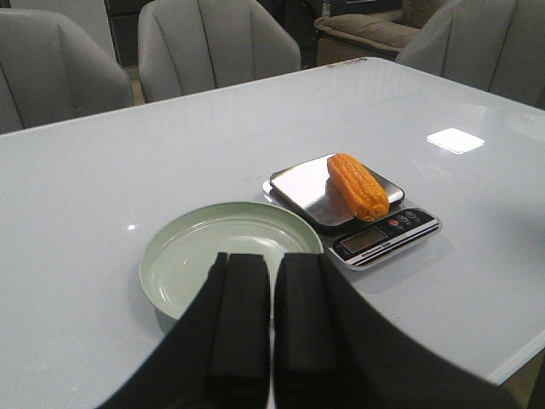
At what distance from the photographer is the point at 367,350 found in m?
0.070

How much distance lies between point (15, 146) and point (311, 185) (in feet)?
1.788

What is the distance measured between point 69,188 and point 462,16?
103.6 centimetres

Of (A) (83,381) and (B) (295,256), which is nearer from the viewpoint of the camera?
(B) (295,256)

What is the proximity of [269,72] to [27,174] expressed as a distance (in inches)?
30.79

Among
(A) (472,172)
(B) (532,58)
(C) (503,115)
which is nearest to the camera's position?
(A) (472,172)

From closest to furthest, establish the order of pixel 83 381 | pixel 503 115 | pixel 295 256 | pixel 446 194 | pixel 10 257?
pixel 295 256, pixel 83 381, pixel 10 257, pixel 446 194, pixel 503 115

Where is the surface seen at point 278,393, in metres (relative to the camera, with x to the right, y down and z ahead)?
(0.001, 0.042, 0.085)

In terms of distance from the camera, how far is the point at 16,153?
0.722 m

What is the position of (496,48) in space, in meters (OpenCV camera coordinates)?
(0.600, -0.368, 1.135)

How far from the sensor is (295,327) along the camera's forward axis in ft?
0.279

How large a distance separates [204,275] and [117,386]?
0.132 metres

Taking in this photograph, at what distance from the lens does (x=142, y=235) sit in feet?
1.731

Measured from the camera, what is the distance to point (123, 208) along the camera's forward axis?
1.901 ft

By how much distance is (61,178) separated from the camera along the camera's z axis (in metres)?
0.651

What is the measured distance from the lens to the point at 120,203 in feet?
1.935

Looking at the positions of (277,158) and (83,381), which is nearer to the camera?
(83,381)

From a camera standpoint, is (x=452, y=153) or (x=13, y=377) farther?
(x=452, y=153)

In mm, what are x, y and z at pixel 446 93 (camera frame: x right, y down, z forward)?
(382, -203, 926)

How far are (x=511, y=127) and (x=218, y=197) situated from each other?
561 mm

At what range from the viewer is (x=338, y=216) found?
494mm

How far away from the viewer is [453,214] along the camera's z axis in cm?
55.7

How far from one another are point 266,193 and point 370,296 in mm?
201
